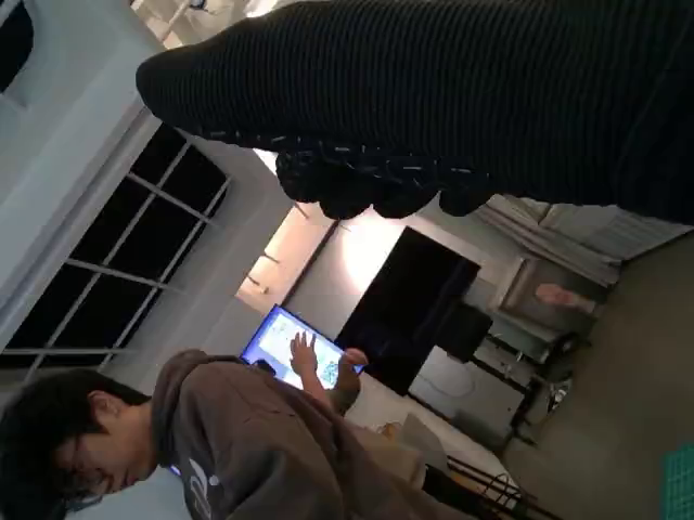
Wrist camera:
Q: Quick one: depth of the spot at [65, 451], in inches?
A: around 24.7 inches
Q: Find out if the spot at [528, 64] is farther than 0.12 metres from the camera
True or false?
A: false
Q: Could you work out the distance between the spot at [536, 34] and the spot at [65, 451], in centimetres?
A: around 77.6 centimetres
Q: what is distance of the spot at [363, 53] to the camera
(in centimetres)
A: around 7.9 centimetres
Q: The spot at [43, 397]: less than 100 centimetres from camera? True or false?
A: true
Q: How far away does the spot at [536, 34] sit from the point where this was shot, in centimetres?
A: around 6.8 centimetres
